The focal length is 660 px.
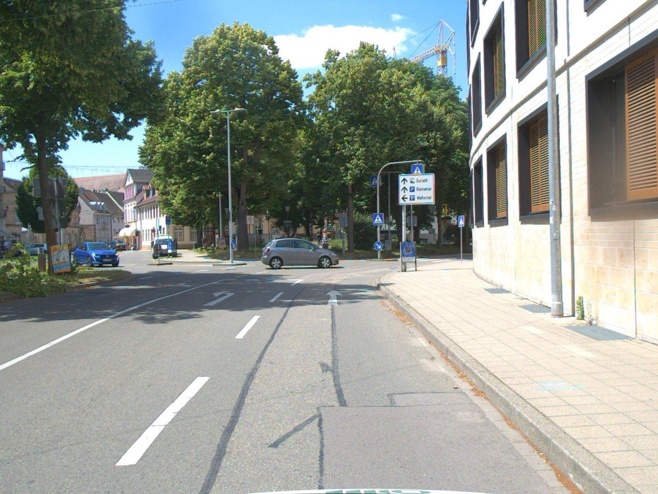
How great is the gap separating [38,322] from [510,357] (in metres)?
8.40

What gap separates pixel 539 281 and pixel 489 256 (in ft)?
20.5

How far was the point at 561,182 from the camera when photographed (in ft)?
37.8

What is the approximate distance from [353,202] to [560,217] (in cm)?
4224

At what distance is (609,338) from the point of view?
338 inches

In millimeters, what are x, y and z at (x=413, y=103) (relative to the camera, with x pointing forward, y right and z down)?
(49207, 6274, -10124)

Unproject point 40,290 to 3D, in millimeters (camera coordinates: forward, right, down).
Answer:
(18647, -8029, 1164)

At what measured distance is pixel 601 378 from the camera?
6266 mm

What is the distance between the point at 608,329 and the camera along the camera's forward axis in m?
9.35

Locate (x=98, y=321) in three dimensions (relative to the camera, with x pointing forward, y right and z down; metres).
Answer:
(12.15, -4.19, 1.28)

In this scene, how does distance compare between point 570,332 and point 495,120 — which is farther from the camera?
point 495,120

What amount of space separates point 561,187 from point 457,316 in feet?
9.26

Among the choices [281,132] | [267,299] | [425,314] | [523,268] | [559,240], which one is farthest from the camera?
[281,132]

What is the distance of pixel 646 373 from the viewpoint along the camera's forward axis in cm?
638

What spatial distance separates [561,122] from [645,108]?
2.82 m

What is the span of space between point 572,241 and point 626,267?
215 centimetres

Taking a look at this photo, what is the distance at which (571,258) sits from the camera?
11.2 metres

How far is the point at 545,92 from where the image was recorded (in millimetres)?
12488

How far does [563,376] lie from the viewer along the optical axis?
20.9ft

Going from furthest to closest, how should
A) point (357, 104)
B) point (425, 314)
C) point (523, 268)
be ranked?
point (357, 104) → point (523, 268) → point (425, 314)

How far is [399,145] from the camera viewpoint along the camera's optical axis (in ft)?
169

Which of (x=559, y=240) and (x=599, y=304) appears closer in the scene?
(x=599, y=304)
